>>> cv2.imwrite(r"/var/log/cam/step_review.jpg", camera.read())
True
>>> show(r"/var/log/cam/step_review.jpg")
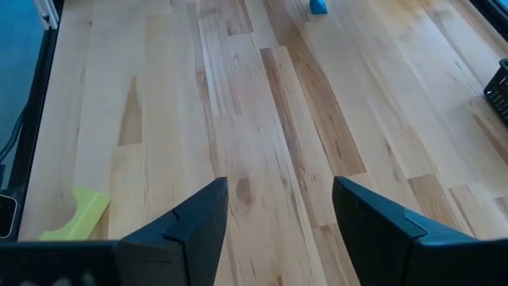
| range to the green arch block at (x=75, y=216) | 26 cm |
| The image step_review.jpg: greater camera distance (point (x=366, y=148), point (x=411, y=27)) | point (x=411, y=27) |
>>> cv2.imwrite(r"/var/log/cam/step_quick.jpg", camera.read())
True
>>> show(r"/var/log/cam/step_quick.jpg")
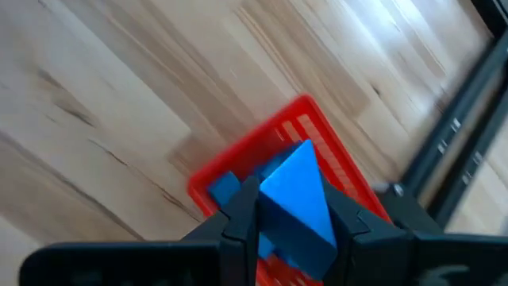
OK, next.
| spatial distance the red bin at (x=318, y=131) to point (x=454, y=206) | 22 cm |
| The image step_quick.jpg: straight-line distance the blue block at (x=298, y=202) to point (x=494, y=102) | 42 cm |
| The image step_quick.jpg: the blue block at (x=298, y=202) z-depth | 8 cm |
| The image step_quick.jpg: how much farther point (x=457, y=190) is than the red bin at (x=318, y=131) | 10 cm |
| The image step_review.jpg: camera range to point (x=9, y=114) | 35 cm |
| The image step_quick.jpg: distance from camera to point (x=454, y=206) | 30 cm |
